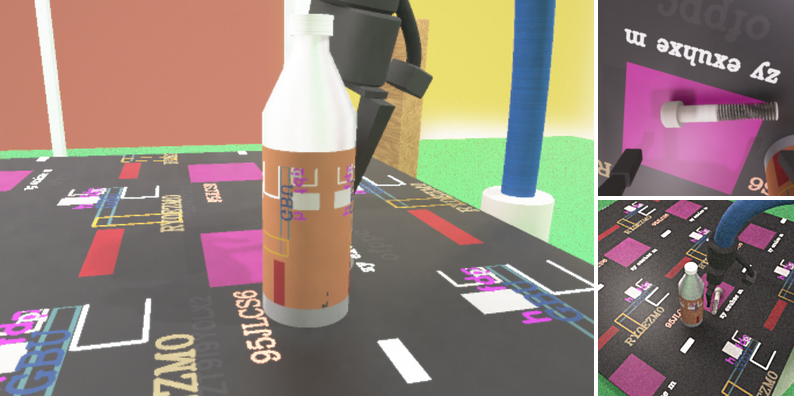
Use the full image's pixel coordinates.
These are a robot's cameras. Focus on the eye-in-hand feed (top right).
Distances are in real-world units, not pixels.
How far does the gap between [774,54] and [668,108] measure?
101 mm

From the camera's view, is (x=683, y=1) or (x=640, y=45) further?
(x=640, y=45)

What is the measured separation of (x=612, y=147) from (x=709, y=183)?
0.126 m

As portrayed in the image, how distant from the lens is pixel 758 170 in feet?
0.649

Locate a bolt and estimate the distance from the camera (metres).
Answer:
(714, 113), 0.162 metres

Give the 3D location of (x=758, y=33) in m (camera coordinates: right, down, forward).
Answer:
(0.049, -0.051, 0.147)

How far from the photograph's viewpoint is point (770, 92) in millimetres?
163

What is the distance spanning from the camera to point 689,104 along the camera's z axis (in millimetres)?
186

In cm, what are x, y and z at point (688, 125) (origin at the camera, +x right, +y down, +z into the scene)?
(-0.8, 2.9, 19.7)

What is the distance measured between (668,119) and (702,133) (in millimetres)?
45

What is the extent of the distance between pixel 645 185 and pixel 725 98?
165 mm

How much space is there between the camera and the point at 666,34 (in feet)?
0.542

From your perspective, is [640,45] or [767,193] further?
[767,193]

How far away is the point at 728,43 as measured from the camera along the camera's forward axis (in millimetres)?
155

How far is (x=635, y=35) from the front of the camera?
172 millimetres

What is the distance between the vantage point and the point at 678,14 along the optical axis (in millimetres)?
156

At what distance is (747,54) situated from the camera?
0.509ft
